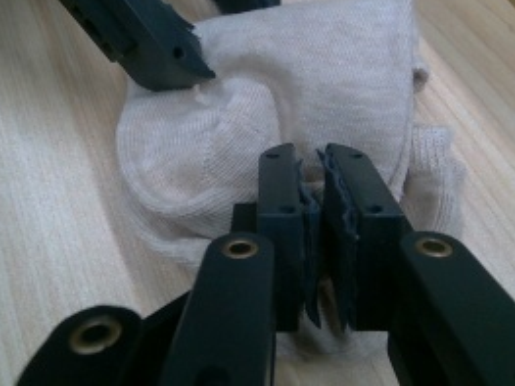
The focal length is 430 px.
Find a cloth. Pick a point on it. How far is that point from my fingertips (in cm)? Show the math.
Where the fingertips would meet: at (307, 175), depth ~ 11.2 cm
Cloth: at (318, 67), depth ~ 9.3 cm
Ahead = object depth - fingertip depth = 9.3 - 11.2 = -1.9 cm
Right of the fingertips ~ 0.1 cm
Down from the fingertips ~ -2.5 cm
Distance = sqrt(ahead**2 + right**2 + down**2) = sqrt((-1.9)**2 + 0.1**2 + (-2.5)**2) = 3.1 cm
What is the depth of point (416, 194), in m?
0.097
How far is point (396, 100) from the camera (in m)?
0.091
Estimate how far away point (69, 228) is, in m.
0.114
